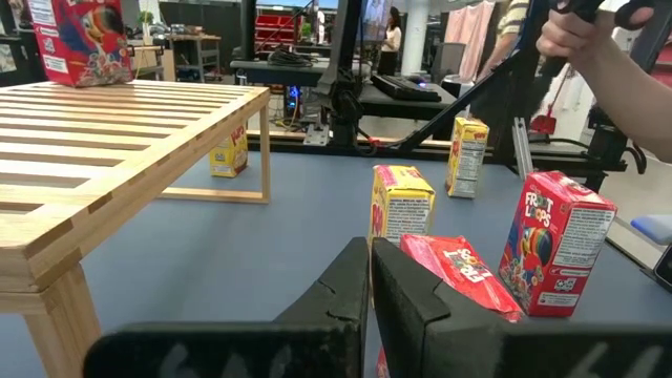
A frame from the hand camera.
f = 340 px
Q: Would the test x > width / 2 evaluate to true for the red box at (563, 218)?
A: yes
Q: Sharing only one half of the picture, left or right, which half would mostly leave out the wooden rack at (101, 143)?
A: right
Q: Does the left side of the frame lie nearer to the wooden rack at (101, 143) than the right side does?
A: yes
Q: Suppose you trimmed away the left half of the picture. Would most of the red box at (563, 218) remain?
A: yes
